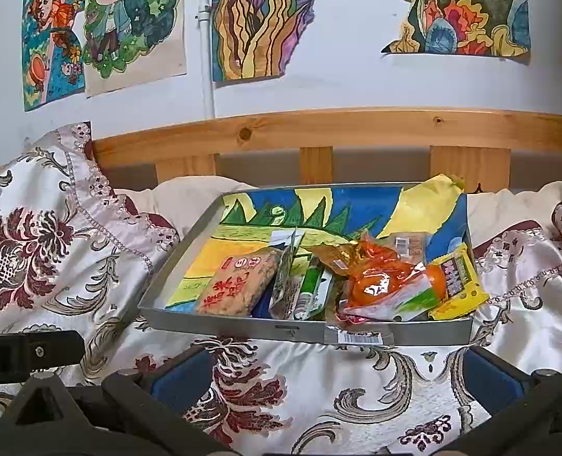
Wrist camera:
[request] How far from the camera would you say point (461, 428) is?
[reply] Estimated at 22.0 centimetres.
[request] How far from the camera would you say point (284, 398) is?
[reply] Estimated at 29.3 centimetres.
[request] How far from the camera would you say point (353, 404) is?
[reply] Estimated at 27.2 centimetres.
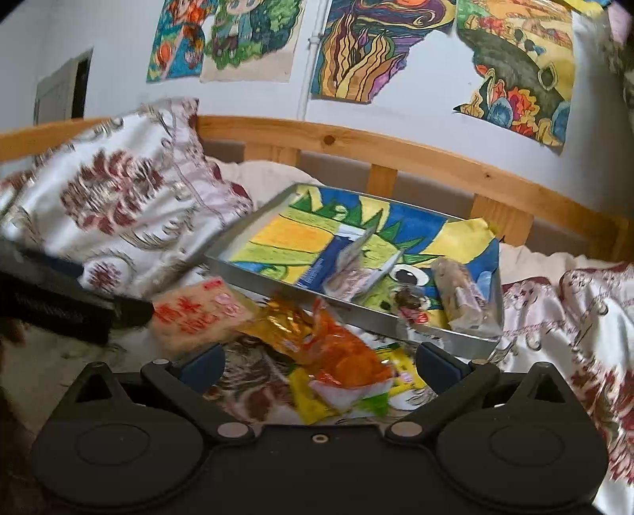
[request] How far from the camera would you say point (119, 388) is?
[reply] Estimated at 6.4 centimetres.
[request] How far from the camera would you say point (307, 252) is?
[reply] Estimated at 41.8 centimetres.
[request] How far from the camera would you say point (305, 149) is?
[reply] Estimated at 52.0 centimetres.
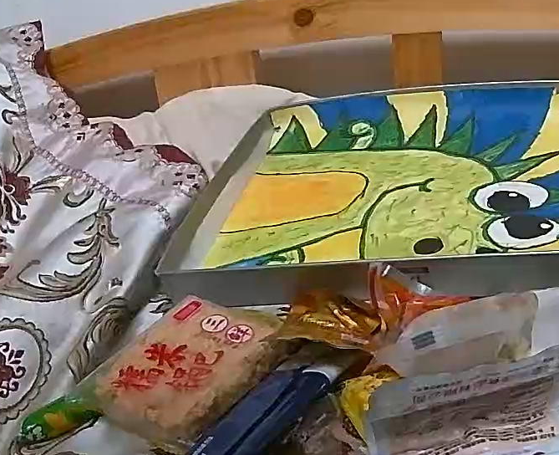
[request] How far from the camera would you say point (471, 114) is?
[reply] Estimated at 54.3 centimetres.
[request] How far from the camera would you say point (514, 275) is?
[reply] Estimated at 34.2 centimetres.
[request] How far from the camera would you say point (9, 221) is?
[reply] Estimated at 52.2 centimetres.
